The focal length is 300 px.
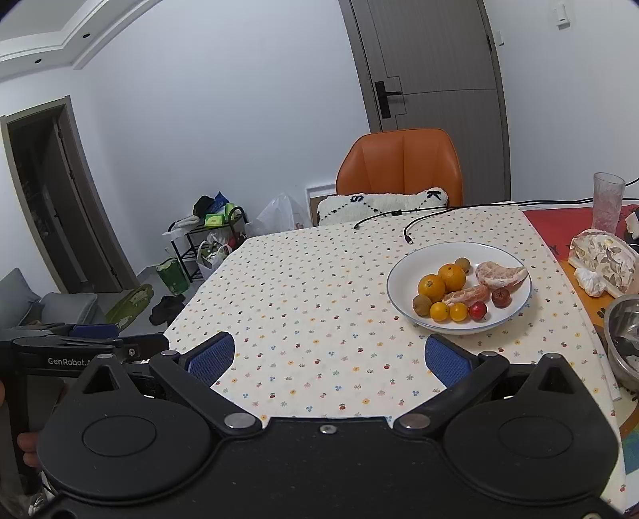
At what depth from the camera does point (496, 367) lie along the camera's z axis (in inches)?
3.03

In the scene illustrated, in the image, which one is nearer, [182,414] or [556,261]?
[182,414]

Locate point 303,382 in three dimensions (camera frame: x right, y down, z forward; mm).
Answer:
(-31, 142, 340)

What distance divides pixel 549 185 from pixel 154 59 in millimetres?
2669

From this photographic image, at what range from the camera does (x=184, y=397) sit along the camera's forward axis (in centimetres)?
6.3

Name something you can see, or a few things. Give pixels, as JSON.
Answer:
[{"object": "metal bowl", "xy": [623, 343]}]

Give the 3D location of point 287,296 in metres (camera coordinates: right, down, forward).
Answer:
(-0.072, 0.056, 0.511)

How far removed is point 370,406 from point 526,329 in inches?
8.61

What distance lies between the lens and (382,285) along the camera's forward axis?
0.477 metres

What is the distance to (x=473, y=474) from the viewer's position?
0.124 ft

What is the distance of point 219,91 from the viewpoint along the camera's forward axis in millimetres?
1670

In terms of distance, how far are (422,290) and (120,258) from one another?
2866 mm

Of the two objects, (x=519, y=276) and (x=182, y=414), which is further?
(x=519, y=276)

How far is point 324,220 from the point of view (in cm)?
104.9

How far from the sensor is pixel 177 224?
6.789ft

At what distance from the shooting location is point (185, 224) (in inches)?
79.42

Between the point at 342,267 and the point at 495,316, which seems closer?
the point at 495,316

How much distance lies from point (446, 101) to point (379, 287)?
5.134ft
